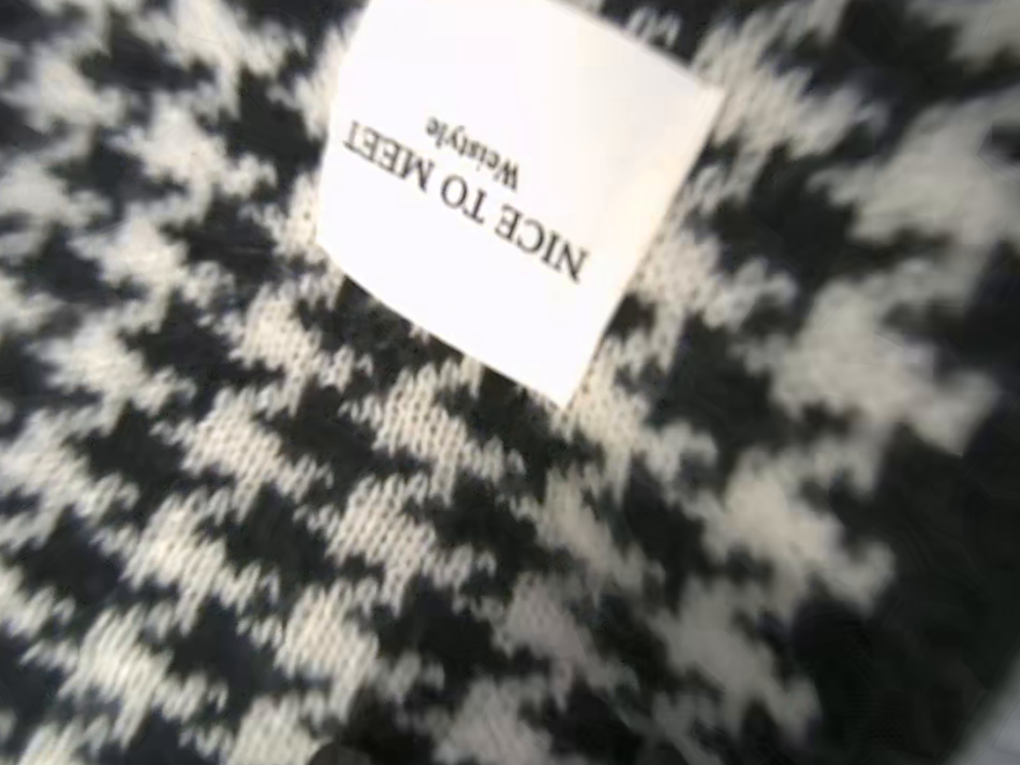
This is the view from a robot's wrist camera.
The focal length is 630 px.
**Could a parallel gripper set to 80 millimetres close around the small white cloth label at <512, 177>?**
Yes

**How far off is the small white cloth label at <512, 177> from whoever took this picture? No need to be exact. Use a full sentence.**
Seen from the camera, the small white cloth label at <512, 177> lies at a depth of 81 millimetres.

